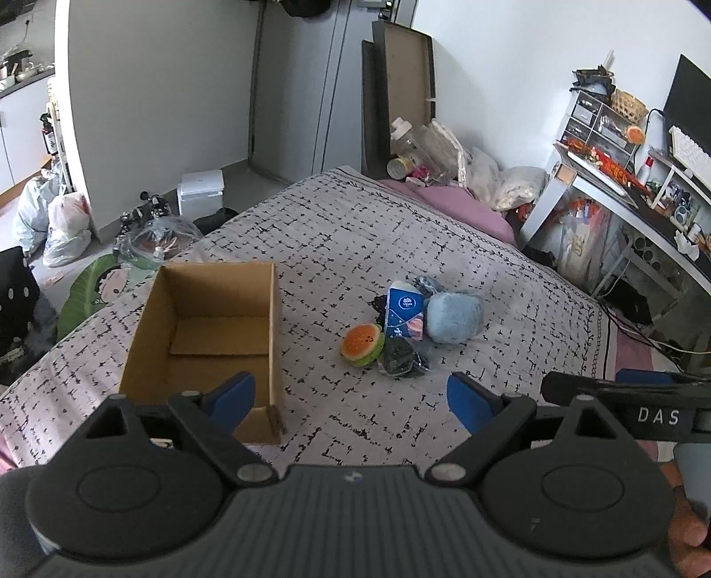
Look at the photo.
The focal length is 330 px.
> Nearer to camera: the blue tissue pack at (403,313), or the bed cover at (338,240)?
the blue tissue pack
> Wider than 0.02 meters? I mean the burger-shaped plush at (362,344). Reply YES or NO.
YES
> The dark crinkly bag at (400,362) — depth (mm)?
377 millimeters
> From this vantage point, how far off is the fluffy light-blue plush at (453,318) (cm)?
40.8 centimeters
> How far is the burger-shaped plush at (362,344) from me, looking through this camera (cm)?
39.7 centimeters
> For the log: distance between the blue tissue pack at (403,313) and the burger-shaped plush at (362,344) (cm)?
7.6 centimeters
